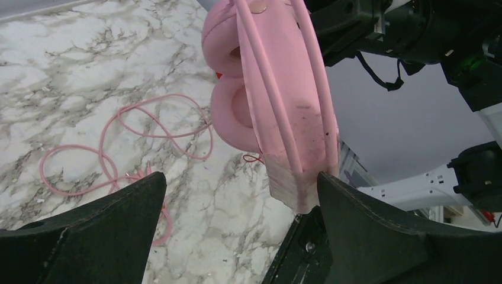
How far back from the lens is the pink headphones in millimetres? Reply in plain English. Roughly 153 mm from the viewpoint.
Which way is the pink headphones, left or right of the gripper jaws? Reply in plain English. Right!
